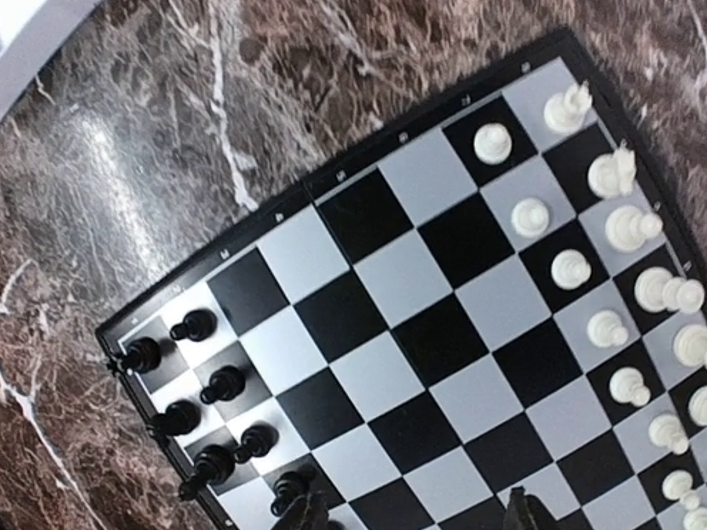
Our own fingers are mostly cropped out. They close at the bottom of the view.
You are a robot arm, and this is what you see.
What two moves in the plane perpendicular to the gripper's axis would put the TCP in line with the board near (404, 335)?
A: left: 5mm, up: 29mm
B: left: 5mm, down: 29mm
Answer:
B
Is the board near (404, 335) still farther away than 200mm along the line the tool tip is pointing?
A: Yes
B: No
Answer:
B
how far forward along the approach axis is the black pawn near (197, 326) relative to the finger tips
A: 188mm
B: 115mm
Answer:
B
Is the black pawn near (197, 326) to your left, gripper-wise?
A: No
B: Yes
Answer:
B
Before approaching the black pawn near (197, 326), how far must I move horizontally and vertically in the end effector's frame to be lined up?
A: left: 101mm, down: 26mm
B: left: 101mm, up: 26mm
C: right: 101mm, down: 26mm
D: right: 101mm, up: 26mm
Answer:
A
